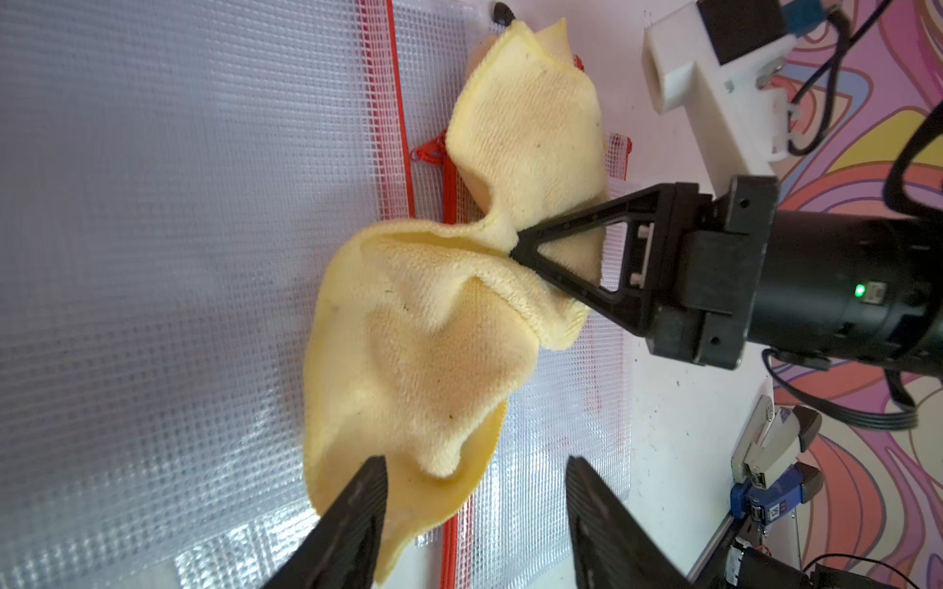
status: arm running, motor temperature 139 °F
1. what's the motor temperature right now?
the motor temperature is 139 °F.
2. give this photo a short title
robot gripper handling a yellow cloth
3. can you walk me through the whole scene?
a black robot gripper is pinching a crumpled pale yellow cloth over mesh zip pouches with red trim. the pouches lie on a white surface, and the tips of another gripper poke in at the bottom edge. there's a colorful swirly pattern along the right side, with another piece of robot hardware near the bottom right.
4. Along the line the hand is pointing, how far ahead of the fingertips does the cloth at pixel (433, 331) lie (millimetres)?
60 millimeters
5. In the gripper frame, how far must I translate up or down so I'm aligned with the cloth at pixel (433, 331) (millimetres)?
Up 7 millimeters
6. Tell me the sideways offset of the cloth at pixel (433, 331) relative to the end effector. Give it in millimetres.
Left 17 millimeters
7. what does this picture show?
a robot arm's black gripper holds a soft yellow cloth above clear mesh pouches with red zippers on a white table.
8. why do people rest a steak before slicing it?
resting helps the meat hold on to its juices so less runs out when you cut it.
